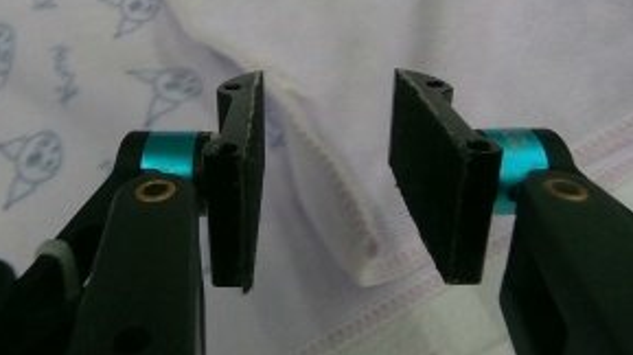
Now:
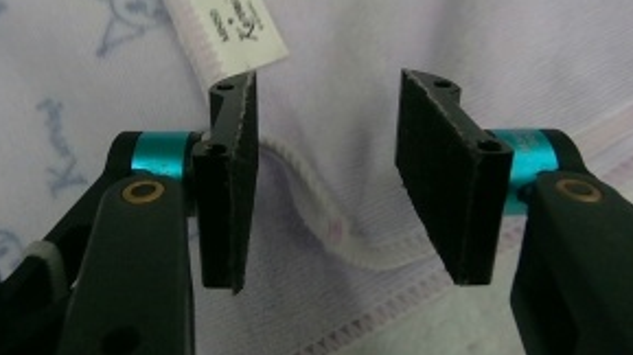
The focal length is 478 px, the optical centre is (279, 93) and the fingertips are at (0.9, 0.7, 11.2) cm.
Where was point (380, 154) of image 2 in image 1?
[375, 178]
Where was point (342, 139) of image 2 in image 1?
[343, 163]
